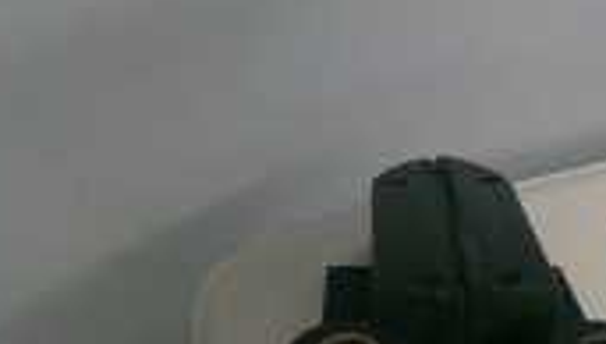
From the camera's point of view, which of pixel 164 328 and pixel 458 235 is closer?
pixel 458 235

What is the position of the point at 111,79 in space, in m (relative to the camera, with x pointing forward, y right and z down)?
(0.151, -0.036, -0.018)

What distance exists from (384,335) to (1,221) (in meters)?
0.090

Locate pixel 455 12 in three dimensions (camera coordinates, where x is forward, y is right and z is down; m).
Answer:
(0.163, 0.033, -0.034)

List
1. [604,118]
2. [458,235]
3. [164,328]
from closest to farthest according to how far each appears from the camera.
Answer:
[458,235], [164,328], [604,118]

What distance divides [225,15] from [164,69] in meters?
0.017

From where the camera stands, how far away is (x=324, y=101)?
0.153 m

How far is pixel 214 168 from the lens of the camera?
0.482 feet

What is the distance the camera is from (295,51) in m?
0.156

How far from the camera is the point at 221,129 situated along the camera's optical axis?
15.0 cm

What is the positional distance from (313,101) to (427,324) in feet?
0.268

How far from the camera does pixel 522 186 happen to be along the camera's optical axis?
0.117 m

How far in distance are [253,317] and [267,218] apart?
3.9 cm

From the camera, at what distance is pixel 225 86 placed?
15.2cm

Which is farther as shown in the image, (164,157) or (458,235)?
(164,157)

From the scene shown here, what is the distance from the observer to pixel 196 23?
0.513ft

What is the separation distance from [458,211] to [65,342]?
0.078 m

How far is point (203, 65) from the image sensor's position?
6.05 inches

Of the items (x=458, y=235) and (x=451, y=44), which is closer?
(x=458, y=235)

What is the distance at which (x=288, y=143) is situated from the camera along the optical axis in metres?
0.150

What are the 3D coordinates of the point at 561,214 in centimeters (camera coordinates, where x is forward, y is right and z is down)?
(11.5, 4.0, 0.7)

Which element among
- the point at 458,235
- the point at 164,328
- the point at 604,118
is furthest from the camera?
the point at 604,118

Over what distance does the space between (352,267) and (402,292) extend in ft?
0.050
